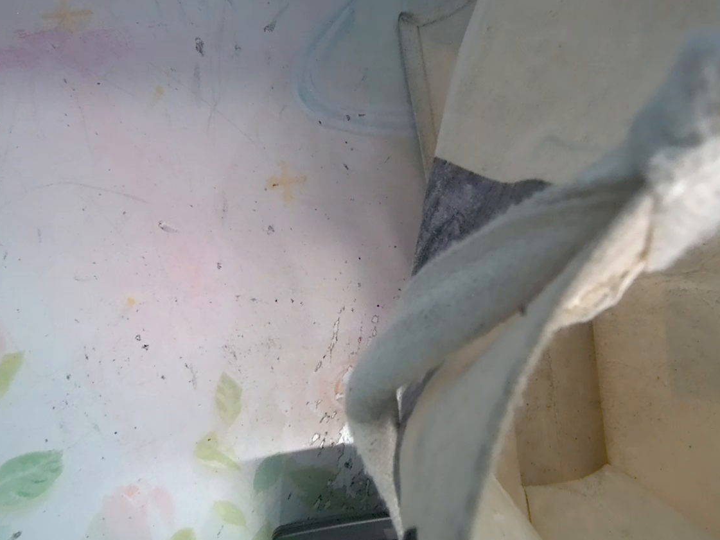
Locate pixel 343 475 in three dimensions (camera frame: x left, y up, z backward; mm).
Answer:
(10, -135, -304)

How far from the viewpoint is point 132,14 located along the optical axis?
27.6 cm

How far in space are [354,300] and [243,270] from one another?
0.07 m

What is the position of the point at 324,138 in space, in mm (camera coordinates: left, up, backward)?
(21, 78, -293)

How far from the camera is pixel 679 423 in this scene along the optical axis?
24.3cm

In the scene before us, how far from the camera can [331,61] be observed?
0.29 meters

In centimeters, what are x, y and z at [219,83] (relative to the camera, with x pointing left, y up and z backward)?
(8.1, 10.3, -28.3)

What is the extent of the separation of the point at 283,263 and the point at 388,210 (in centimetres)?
7.6

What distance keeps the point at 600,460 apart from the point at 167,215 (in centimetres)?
33.0

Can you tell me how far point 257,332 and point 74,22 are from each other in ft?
0.61

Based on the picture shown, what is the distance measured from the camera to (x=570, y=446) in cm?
28.9

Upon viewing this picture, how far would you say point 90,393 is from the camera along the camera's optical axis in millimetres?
282

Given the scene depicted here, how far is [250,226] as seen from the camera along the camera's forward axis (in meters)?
0.29

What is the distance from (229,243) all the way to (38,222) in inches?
3.85

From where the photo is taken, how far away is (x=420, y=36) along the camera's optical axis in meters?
0.30

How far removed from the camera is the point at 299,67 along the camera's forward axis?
11.36 inches

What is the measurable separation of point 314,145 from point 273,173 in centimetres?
3.1

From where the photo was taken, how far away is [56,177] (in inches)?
10.83
